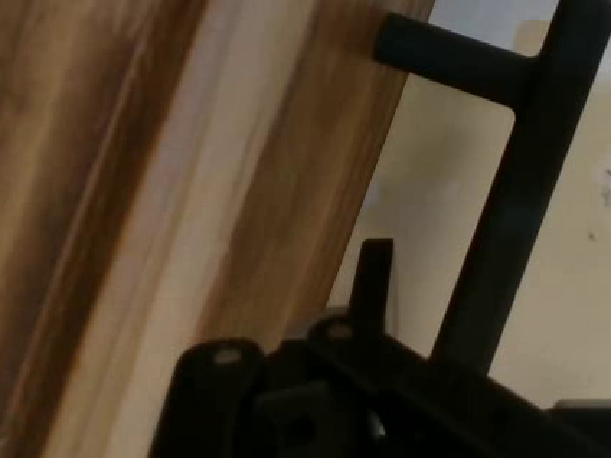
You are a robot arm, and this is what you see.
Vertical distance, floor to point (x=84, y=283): 12.7 cm
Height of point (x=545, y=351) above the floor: 0.0 cm
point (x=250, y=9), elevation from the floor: 12.2 cm
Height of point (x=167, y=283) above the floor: 12.0 cm
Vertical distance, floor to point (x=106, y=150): 13.2 cm
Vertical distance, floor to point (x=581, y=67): 6.9 cm
